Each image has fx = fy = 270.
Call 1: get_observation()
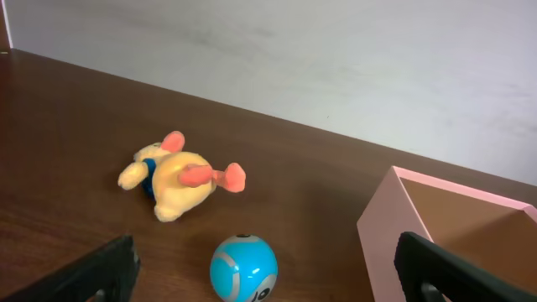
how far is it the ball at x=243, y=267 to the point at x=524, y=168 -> I'd say 79.3 cm.
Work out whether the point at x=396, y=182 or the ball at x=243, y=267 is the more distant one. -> The point at x=396, y=182.
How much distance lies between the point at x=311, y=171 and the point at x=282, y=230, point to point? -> They're about 15.4 cm apart.
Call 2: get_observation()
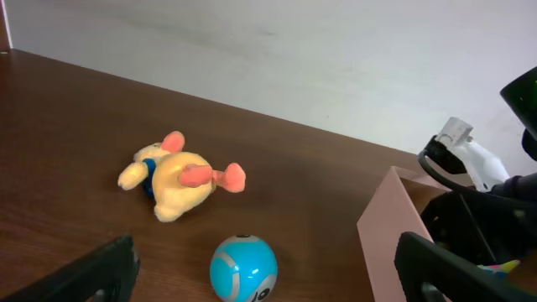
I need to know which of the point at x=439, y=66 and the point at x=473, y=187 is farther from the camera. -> the point at x=439, y=66
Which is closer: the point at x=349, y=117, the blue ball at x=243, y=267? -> That's the blue ball at x=243, y=267.
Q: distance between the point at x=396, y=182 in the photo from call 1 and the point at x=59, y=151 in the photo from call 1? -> ~42.2 cm
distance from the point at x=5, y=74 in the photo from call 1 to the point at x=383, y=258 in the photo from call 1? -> Close to 66.0 cm.
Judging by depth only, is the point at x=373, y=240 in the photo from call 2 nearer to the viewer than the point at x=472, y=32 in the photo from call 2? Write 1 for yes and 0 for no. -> 1
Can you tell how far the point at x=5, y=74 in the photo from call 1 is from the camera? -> Approximately 47.1 cm.
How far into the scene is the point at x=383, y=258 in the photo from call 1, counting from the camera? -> Somewhere near 29.2 cm.
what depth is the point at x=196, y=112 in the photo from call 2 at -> I'd say 53.7 cm.
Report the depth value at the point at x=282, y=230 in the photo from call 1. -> Depth: 33.3 cm.
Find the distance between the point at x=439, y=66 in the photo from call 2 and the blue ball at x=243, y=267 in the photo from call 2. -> Roughly 56.5 cm in a straight line.
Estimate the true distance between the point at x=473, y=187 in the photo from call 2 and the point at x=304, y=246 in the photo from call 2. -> About 18.2 cm, straight-line.
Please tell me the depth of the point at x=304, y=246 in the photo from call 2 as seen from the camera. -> Depth: 32.1 cm.
